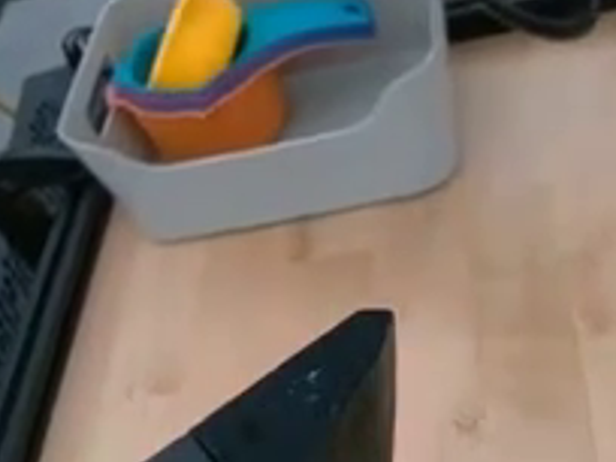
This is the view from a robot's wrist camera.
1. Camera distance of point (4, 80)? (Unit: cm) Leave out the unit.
237.2
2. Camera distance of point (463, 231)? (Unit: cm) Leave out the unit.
48.1
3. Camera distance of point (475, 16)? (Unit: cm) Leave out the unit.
56.9
